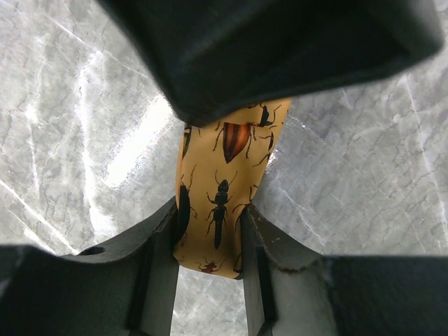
How far must the fingertips go to be at the long mustard-gold fabric necktie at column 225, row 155 in metres? Digits only.
0.047

